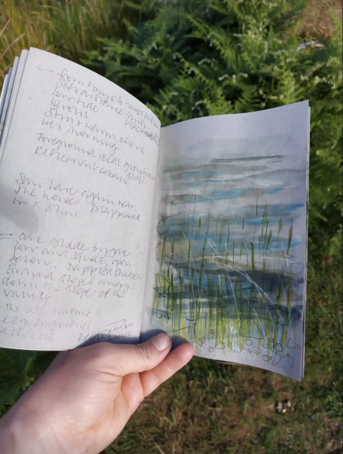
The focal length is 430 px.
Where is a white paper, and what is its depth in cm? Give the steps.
Location: (232, 237)
Edges: (227, 360), (236, 115)
Apparent span = √((236 - 227)² + (360 - 115)²) = 245 px
Actual span ≈ 20.0 cm
Depth = focal length × actual span / apparent span = 430 × 20.0 / 245 = 35.1 cm
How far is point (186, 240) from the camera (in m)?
0.36
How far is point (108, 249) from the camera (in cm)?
33.6
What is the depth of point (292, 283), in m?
0.33
